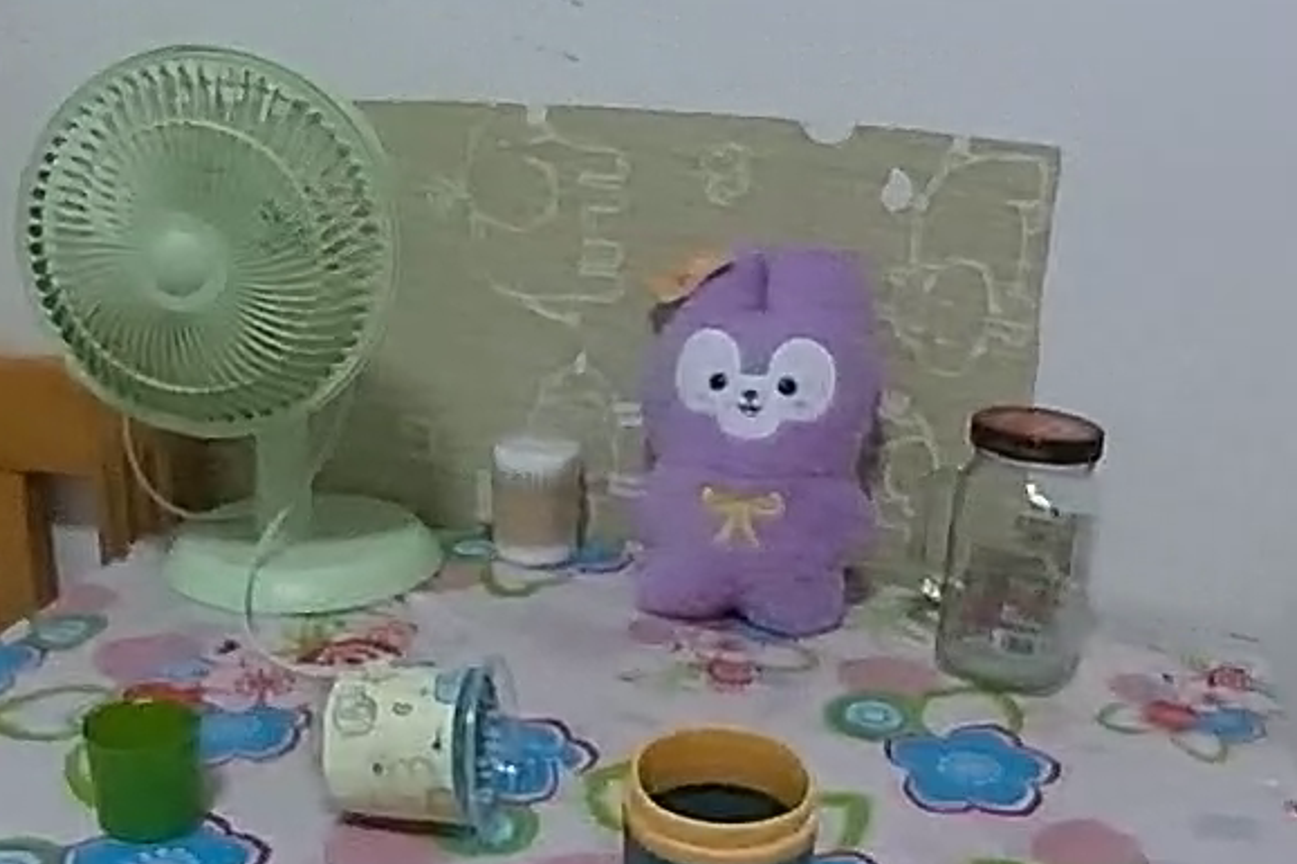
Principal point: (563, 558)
What is the 3D position of the green fan relative to the camera, given as x, y, z in inches with axes x right, y down, z forward?
(-7.3, -7.8, 26.9)
Measured from the camera, what are the coordinates of the purple plush toy along x right, y down, z forward? Please use inches.
(4.5, -4.4, 30.4)
Tell me the x, y and z of the small green cup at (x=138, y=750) as seen from the camera, in inches, with x right, y down, z forward.
(-6.8, 2.7, 21.6)
